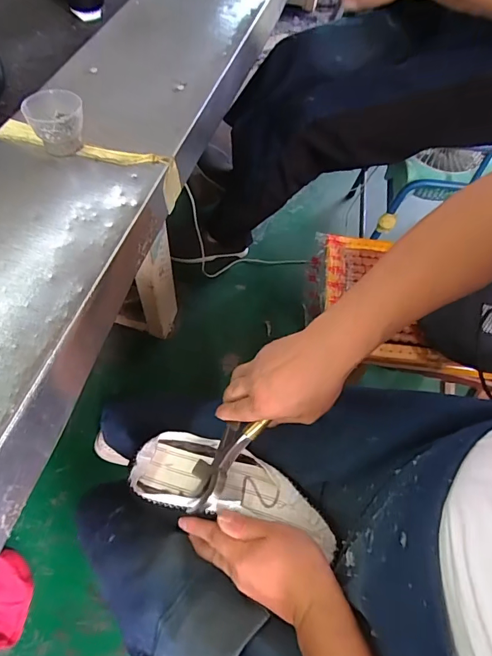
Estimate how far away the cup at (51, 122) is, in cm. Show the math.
Edges: (54, 89), (54, 155)
Physical span: about 7.8 cm
Span in pixels = 155 - 89 = 66 px
Focal length: about 420 px
Distance = focal length * physical span / span in pixels = 420 * 7.8 / 66 = 49.6 cm
